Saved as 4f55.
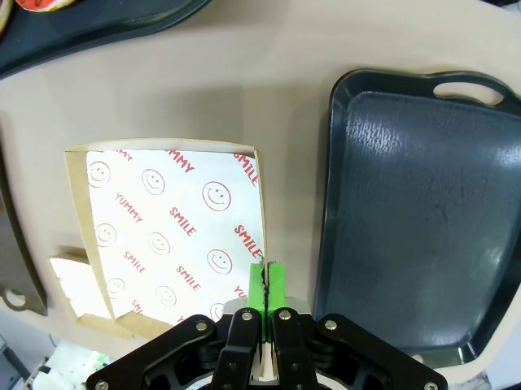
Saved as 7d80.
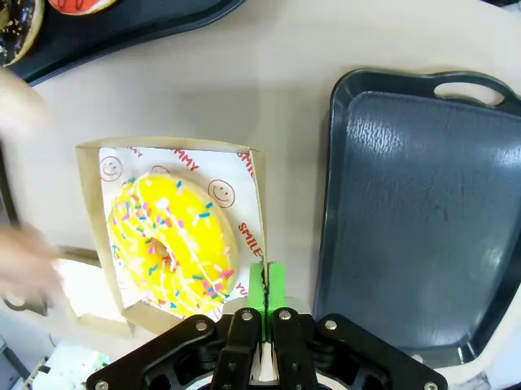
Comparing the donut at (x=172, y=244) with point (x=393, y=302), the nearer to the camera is the donut at (x=172, y=244).
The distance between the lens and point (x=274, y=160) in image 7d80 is 283 millimetres.
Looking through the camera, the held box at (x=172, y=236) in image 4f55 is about 166 millimetres away.
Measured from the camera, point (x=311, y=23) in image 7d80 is 228 millimetres away.
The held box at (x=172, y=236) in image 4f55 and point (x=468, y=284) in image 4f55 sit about 360 millimetres from each other.
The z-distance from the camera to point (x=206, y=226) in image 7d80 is 144 millimetres.
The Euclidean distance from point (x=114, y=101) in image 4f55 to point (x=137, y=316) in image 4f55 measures 224 millimetres.
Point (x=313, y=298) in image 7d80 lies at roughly 340 millimetres from the camera.
